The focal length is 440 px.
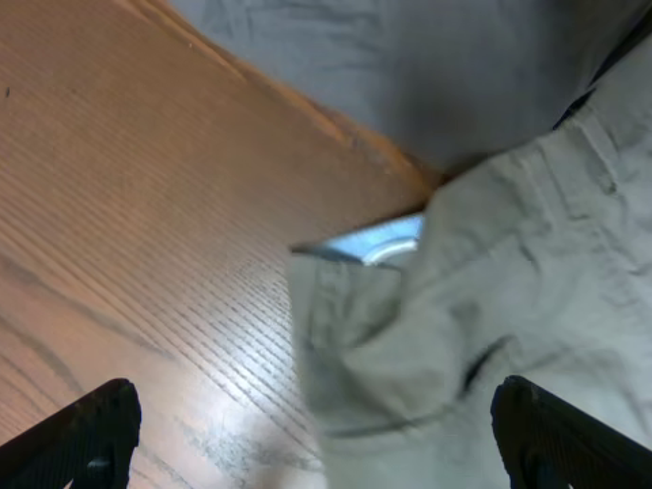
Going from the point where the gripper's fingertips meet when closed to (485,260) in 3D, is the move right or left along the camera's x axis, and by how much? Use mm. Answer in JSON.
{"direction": "right", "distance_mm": 98}

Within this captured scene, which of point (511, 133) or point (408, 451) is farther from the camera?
point (408, 451)

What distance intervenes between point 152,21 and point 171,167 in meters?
0.10

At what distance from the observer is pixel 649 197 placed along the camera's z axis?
0.25m

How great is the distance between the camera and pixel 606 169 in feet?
0.83

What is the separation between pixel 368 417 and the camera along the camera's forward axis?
0.928 ft

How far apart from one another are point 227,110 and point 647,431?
320 mm

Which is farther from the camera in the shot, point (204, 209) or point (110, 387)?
point (204, 209)

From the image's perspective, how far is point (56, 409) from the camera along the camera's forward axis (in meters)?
0.31

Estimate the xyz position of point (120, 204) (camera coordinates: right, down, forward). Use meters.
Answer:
(-0.139, -0.027, 0.294)

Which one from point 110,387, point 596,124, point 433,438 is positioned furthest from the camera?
point 433,438

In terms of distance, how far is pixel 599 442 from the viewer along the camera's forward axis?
65mm

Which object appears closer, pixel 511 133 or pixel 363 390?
pixel 511 133

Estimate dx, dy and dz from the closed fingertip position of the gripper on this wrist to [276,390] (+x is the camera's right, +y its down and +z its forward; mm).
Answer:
(-30, 62, 195)

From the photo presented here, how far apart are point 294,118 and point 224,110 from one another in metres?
0.05

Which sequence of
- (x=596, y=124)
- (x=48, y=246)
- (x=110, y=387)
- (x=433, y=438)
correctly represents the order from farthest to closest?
(x=48, y=246), (x=433, y=438), (x=596, y=124), (x=110, y=387)

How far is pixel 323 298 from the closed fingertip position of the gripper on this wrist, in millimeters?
186

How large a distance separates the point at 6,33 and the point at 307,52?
0.718ft

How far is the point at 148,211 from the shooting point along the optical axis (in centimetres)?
29.2

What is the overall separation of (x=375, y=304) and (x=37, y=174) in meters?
0.25

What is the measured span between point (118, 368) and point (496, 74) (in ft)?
1.00

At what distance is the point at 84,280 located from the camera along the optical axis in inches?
11.88

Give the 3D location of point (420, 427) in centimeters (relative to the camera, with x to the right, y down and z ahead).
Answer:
(5.9, 11.5, 27.8)

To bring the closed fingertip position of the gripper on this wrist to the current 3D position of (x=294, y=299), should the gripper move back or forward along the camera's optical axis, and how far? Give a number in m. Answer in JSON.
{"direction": "forward", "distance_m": 0.189}

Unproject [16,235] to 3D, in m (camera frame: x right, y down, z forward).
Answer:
(-0.219, -0.006, 0.306)

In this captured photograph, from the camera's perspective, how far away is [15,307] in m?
0.31

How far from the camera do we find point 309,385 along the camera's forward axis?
28.7 cm
